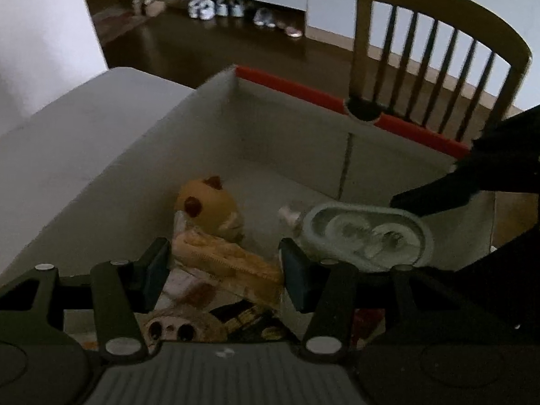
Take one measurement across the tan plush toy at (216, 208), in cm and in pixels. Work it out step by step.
Physical size ~ 5.1 cm
Opposite edges: (184, 184), (243, 228)
Size in the image = sqrt((243 - 184)**2 + (228 - 184)**2) = 74 px
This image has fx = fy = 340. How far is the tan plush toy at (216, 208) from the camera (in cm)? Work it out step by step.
Depth = focal length * physical size / size in the image = 340 * 5.1 / 74 = 23.4 cm
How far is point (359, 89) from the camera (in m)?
0.874
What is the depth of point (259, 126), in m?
0.287
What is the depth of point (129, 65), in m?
2.019
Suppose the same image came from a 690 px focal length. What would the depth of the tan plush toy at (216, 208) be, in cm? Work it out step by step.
Depth = focal length * physical size / size in the image = 690 * 5.1 / 74 = 47.6 cm
